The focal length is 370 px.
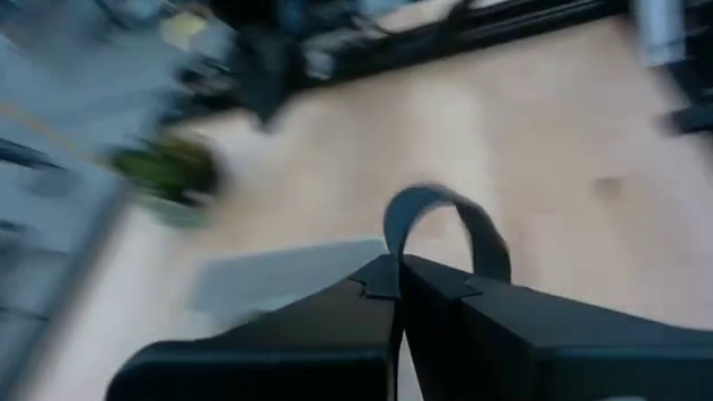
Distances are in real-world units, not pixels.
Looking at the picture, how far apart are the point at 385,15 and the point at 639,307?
0.54m

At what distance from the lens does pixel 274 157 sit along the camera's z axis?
19.78 inches

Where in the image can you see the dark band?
[448, 224]

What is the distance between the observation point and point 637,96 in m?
0.37

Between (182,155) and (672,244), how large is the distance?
0.49 metres

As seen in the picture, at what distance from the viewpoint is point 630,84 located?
1.244 feet

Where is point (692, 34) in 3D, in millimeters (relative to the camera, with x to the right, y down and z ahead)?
(362, -179, 391)

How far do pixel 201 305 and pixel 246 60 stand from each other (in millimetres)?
221

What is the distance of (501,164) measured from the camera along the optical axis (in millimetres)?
374

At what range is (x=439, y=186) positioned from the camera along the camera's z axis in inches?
15.12

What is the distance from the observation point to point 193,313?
0.32 m

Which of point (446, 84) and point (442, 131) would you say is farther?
point (446, 84)

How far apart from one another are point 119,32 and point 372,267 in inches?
185.63

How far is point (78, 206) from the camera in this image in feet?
7.18

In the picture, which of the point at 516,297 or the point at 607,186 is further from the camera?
the point at 607,186

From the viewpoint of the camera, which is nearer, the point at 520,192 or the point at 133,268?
the point at 520,192

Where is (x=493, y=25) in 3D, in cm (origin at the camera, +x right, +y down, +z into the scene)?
(18.4, -23.4, 48.8)

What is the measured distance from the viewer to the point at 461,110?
439 mm
